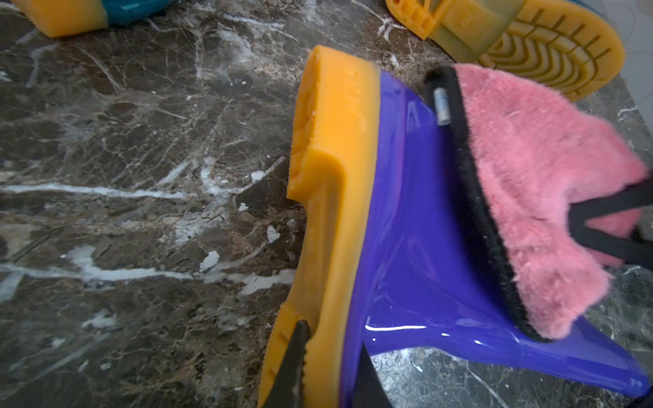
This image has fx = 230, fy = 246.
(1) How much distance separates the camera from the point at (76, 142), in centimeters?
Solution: 12.9
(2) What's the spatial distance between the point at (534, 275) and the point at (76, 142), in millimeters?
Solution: 257
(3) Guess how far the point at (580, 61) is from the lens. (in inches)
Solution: 8.5
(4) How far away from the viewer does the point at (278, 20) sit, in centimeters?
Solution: 19.9
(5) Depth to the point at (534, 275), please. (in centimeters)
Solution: 11.6
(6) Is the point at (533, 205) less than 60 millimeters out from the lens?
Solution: no
